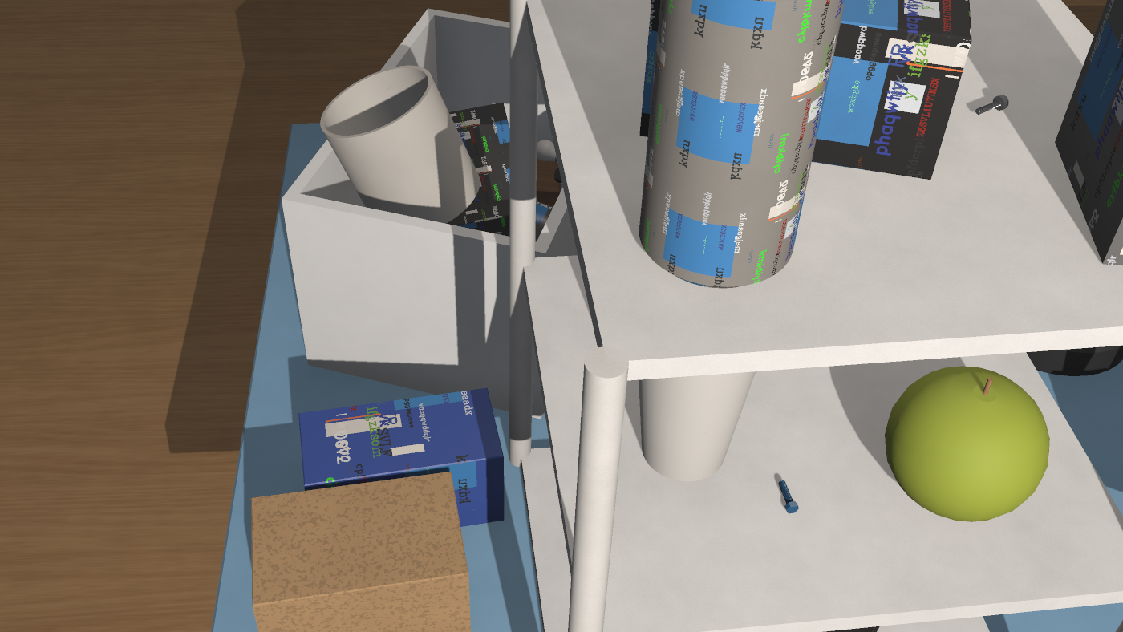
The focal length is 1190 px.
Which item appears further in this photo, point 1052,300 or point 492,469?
point 492,469

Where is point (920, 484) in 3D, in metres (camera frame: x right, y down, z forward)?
(0.181, 0.085, 0.602)

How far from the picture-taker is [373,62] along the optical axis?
2867mm

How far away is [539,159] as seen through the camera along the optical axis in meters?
1.09

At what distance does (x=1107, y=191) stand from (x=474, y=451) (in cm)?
46.0

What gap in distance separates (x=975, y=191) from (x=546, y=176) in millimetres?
594

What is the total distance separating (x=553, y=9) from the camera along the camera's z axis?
0.64m

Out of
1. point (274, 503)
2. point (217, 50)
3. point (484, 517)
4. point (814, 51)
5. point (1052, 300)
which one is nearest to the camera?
point (814, 51)

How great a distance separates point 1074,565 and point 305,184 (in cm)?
57.1

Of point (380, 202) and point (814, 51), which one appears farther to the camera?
point (380, 202)

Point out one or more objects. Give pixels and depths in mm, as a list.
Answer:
- box (361, 558): 752 mm
- mug (403, 149): 871 mm

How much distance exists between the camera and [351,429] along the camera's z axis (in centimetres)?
83.5

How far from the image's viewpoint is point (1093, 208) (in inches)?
19.94

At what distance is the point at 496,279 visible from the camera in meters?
0.86

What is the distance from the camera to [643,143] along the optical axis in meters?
0.55

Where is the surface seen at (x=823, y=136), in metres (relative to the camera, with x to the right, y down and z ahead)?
(0.116, -0.080, 0.531)

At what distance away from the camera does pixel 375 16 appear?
3033mm

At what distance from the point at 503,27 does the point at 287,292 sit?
0.30m
